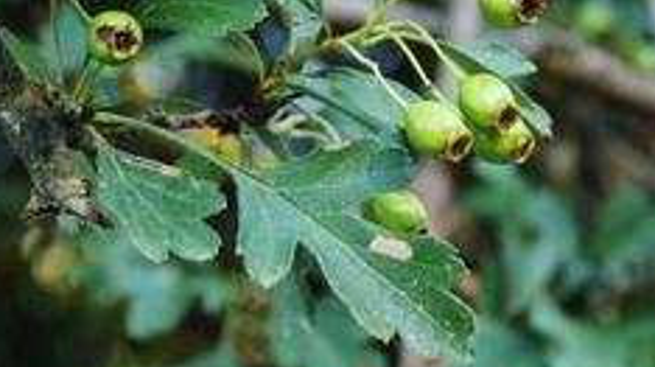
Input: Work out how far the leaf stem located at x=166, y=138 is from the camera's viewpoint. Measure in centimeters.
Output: 37.7 cm
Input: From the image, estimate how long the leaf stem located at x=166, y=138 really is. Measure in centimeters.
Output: 2.4 cm
